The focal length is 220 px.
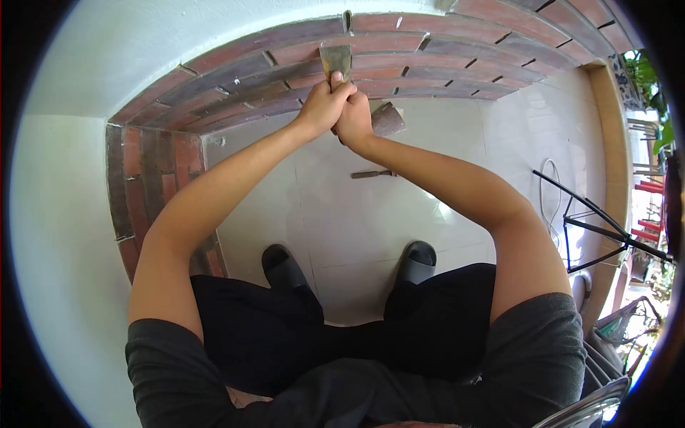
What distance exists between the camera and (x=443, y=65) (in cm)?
34.5

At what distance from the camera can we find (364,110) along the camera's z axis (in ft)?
1.12

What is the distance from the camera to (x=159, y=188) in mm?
413

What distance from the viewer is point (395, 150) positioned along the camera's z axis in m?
0.32

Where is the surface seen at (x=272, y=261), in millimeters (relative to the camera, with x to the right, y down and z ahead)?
(-228, 170, 644)

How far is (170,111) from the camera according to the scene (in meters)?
0.34

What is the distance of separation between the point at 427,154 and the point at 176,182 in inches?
24.85

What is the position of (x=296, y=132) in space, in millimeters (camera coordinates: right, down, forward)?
(-72, -106, 299)

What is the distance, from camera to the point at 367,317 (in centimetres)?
62.3

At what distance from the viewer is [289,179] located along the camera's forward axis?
61.3cm

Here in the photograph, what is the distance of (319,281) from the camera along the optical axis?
66.0cm

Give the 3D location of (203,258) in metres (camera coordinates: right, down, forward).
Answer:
(-0.408, 0.148, 0.519)

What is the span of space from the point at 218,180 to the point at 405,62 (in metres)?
0.39

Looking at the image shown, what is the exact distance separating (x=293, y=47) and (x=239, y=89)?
172 millimetres

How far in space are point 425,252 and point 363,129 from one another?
1.375ft

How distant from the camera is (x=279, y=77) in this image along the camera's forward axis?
1.200 feet

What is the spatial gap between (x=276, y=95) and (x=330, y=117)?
234 millimetres
